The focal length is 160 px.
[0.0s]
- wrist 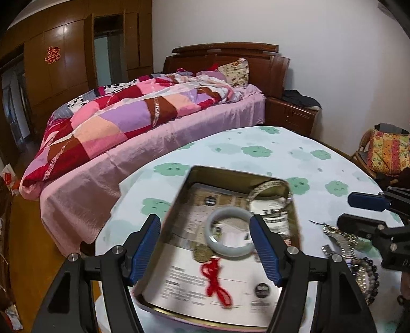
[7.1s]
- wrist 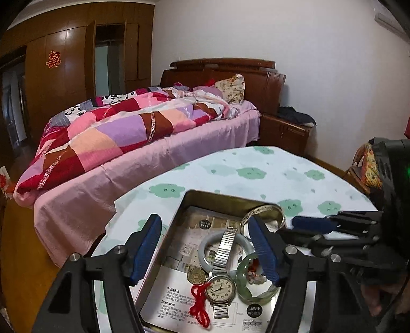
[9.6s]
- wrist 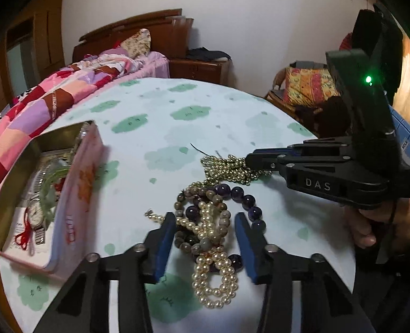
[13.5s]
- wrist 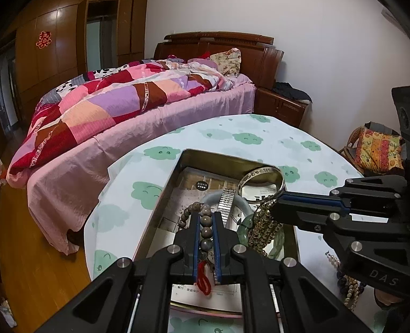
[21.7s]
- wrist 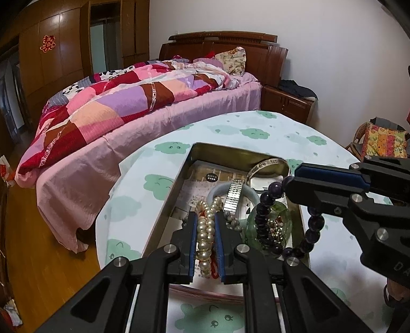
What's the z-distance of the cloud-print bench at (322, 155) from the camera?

32 cm.

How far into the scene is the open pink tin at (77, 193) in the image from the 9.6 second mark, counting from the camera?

12 cm.

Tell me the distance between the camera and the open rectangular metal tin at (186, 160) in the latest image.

22 cm.

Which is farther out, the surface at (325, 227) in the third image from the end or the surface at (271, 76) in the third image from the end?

The surface at (271, 76) in the third image from the end.

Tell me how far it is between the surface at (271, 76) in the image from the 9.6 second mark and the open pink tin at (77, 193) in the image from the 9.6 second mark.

196 cm.

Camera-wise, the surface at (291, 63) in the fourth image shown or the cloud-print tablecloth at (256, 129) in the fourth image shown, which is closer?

The cloud-print tablecloth at (256, 129) in the fourth image shown.

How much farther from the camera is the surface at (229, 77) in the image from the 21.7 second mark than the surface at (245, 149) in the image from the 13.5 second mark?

88 cm.

